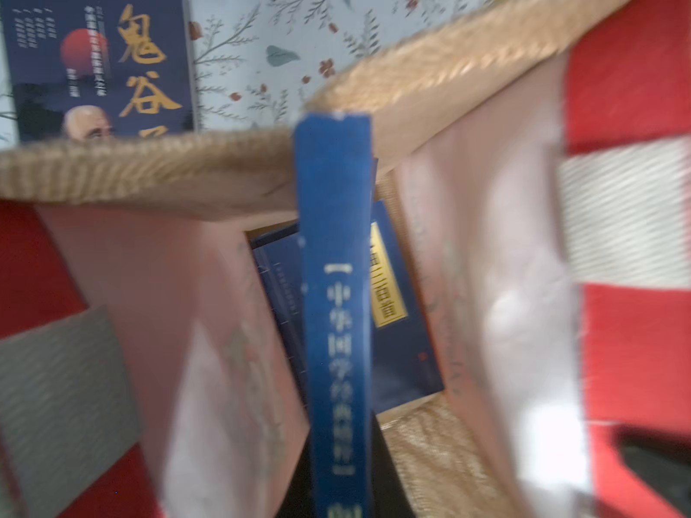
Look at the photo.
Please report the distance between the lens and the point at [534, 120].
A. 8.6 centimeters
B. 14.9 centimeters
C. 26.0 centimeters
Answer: A
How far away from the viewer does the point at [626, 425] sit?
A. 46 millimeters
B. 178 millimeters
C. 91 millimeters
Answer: C
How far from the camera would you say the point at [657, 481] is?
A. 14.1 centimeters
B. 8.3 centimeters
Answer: B
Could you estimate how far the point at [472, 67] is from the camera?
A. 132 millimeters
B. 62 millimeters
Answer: B
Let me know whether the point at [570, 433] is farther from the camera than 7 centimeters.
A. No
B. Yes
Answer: B
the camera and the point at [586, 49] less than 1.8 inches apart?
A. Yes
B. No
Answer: B
